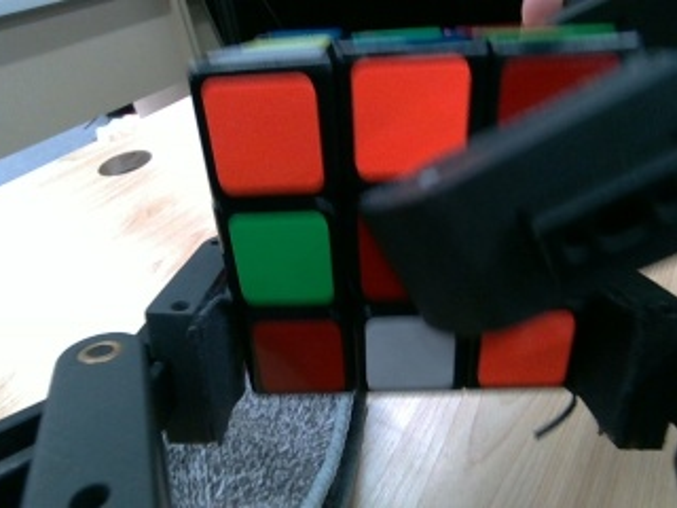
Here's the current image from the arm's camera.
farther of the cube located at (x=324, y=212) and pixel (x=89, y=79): pixel (x=89, y=79)
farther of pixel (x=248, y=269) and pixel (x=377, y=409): pixel (x=377, y=409)
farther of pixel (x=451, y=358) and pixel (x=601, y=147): pixel (x=451, y=358)
